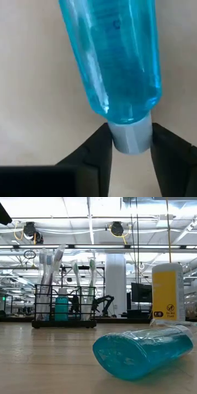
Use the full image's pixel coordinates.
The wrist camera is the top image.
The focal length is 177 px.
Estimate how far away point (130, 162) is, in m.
0.135
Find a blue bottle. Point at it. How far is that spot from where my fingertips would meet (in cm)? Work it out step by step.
Where the fingertips would meet: pixel (130, 129), depth ≈ 10.9 cm
Blue bottle: pixel (115, 60), depth ≈ 6.8 cm
Forward = object depth - fingertip depth = 6.8 - 10.9 = -4.1 cm
Right of the fingertips ≈ -1.0 cm
Down from the fingertips ≈ -3.3 cm
Distance = sqrt(forward^2 + right^2 + down^2) = sqrt((-4.1)^2 + (-1.0)^2 + (-3.3)^2) = 5.4 cm
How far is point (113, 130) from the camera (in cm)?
8.8
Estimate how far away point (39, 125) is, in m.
0.127
